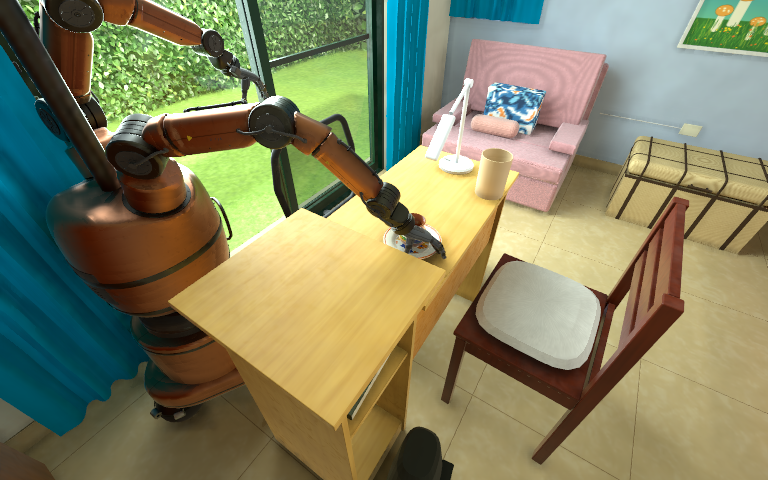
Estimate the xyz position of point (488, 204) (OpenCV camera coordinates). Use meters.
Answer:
(0.366, -0.124, 1.195)

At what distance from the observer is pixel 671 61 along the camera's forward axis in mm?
2337

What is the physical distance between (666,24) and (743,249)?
5.103 ft

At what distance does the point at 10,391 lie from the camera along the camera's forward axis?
3.724 ft

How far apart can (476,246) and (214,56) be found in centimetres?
109.0

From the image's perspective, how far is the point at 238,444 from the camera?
1.343 meters

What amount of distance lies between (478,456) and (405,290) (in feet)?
3.135

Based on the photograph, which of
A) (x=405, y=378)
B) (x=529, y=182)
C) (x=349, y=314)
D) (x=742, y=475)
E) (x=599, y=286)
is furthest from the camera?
(x=529, y=182)

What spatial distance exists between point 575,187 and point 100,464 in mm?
3272

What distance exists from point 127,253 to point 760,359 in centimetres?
260.4

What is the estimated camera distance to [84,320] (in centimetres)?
125.9

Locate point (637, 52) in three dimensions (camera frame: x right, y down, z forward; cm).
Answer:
(179.0, -132.4, 240.7)

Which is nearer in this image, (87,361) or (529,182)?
(87,361)

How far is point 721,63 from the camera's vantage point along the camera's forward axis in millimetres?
2213

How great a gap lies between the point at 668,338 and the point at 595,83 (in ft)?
5.750

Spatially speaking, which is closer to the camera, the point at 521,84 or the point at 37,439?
the point at 37,439

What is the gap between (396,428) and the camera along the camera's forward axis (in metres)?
1.305

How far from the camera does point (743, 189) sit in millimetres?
1971

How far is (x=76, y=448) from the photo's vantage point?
1332mm

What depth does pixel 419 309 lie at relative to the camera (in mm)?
736

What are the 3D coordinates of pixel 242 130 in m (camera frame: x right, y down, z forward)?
(-0.298, -0.231, 0.719)

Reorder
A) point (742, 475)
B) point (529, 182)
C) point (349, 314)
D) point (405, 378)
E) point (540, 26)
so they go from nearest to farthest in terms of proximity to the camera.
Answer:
point (349, 314) < point (405, 378) < point (742, 475) < point (529, 182) < point (540, 26)
